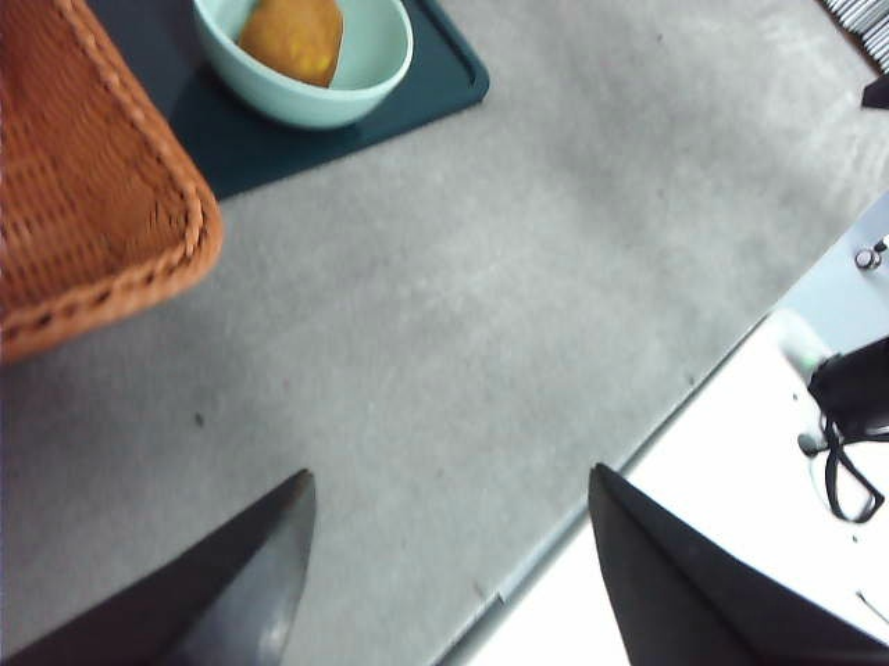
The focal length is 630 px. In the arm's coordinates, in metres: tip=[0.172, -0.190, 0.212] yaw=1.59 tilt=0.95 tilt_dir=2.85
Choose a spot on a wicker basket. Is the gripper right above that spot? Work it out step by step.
Wicker basket: pixel (113, 228)
Spot straight below the gripper: (286, 606)
Gap right in the picture ≈ -0.104 m
Gap up in the picture ≈ 0.152 m
Picture right, in the arm's axes = (cos(yaw), sin(yaw)) = (cos(1.59), sin(1.59)) = (-0.019, 1.000)
Picture up, in the arm's axes = (-sin(yaw), cos(yaw)) = (-1.000, -0.019)
Move = gap right · picture right + gap up · picture up = -0.104 · (-0.019, 1.000) + 0.152 · (-1.000, -0.019) = (-0.150, -0.107) m
New position = tip + move = (0.172, -0.190) + (-0.150, -0.107) = (0.022, -0.297) m
Distance to move = √((-0.150)² + (-0.107)²) = 0.184 m
Lined up (within 0.02 m)? 0.184 ≥ 0.02, so no
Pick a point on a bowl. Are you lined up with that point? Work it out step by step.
Bowl: pixel (378, 35)
Spot straight below the gripper: (286, 606)
Gap right in the picture ≈ 0.003 m
Gap up in the picture ≈ 0.317 m
Picture right, in the arm's axes = (cos(yaw), sin(yaw)) = (cos(1.59), sin(1.59)) = (-0.019, 1.000)
Picture up, in the arm's axes = (-sin(yaw), cos(yaw)) = (-1.000, -0.019)
Move = gap right · picture right + gap up · picture up = 0.003 · (-0.019, 1.000) + 0.317 · (-1.000, -0.019) = (-0.317, -0.003) m
New position = tip + move = (0.172, -0.190) + (-0.317, -0.003) = (-0.145, -0.193) m
Distance to move = √((-0.317)² + (-0.003)²) = 0.317 m
Lined up (within 0.02 m)? 0.317 ≥ 0.02, so no
